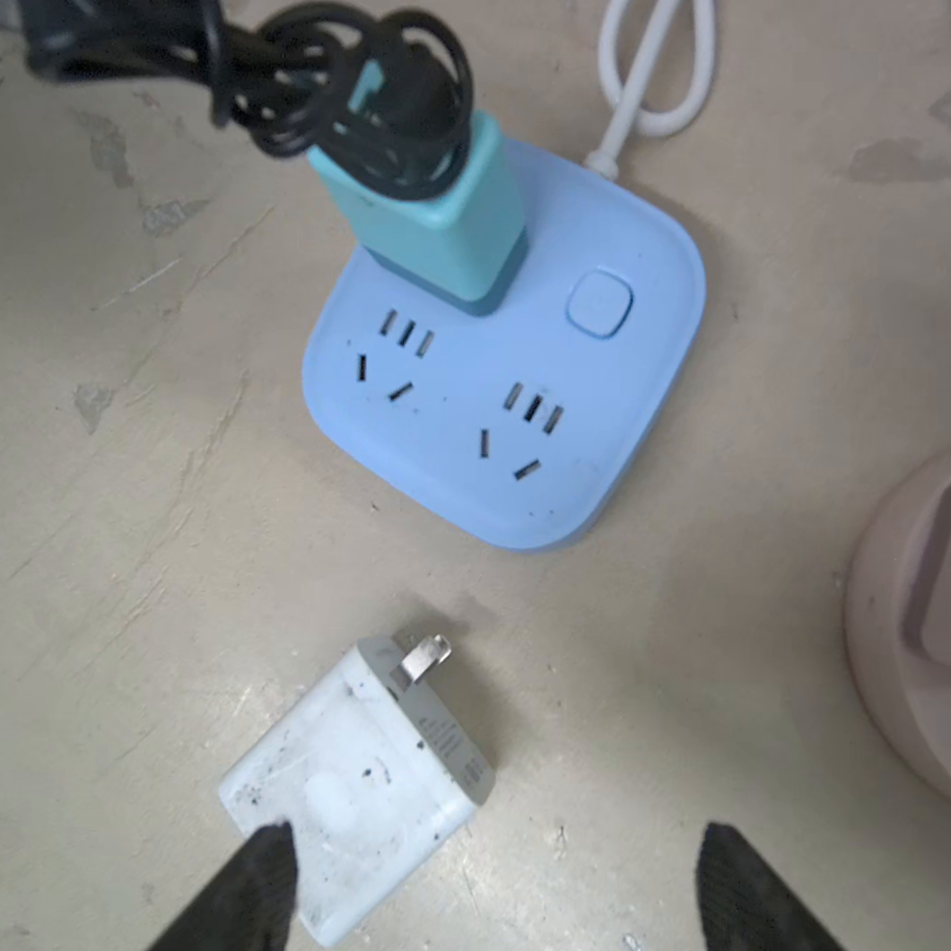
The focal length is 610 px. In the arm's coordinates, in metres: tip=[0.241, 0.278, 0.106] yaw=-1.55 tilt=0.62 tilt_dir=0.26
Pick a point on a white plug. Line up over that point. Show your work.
White plug: pixel (370, 770)
Spot straight below the gripper: (549, 750)
Error right in the picture ≈ -0.045 m
Error up in the picture ≈ -0.001 m
Picture right, in the arm's axes = (cos(yaw), sin(yaw)) = (cos(-1.55), sin(-1.55)) = (0.021, -1.000)
Picture up, in the arm's axes = (-sin(yaw), cos(yaw)) = (1.000, 0.021)
Move = error right × picture right + error up × picture up = -0.045 × (0.021, -1.000) + (-0.001) × (1.000, 0.021) = (-0.002, 0.045) m
New position = tip + move = (0.241, 0.278) + (-0.002, 0.045) = (0.239, 0.323) m
Length of the move = √((-0.002)² + 0.045²) = 0.045 m
Lined up before the move (within 0.02 m)? 0.045 ≥ 0.02, so no
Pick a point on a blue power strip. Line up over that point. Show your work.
Blue power strip: pixel (496, 411)
Spot straight below the gripper: (549, 750)
Error right in the picture ≈ -0.011 m
Error up in the picture ≈ 0.090 m
Picture right, in the arm's axes = (cos(yaw), sin(yaw)) = (cos(-1.55), sin(-1.55)) = (0.021, -1.000)
Picture up, in the arm's axes = (-sin(yaw), cos(yaw)) = (1.000, 0.021)
Move = error right × picture right + error up × picture up = -0.011 × (0.021, -1.000) + 0.090 × (1.000, 0.021) = (0.090, 0.013) m
New position = tip + move = (0.241, 0.278) + (0.090, 0.013) = (0.331, 0.291) m
Length of the move = √(0.090² + 0.013²) = 0.091 m
Lined up before the move (within 0.02 m)? 0.091 ≥ 0.02, so no
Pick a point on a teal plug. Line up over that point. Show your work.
Teal plug: pixel (454, 243)
Spot straight below the gripper: (549, 750)
Error right in the picture ≈ -0.015 m
Error up in the picture ≈ 0.114 m
Picture right, in the arm's axes = (cos(yaw), sin(yaw)) = (cos(-1.55), sin(-1.55)) = (0.021, -1.000)
Picture up, in the arm's axes = (-sin(yaw), cos(yaw)) = (1.000, 0.021)
Move = error right × picture right + error up × picture up = -0.015 × (0.021, -1.000) + 0.114 × (1.000, 0.021) = (0.114, 0.017) m
New position = tip + move = (0.241, 0.278) + (0.114, 0.017) = (0.355, 0.295) m
Length of the move = √(0.114² + 0.017²) = 0.115 m
Lined up before the move (within 0.02 m)? 0.115 ≥ 0.02, so no
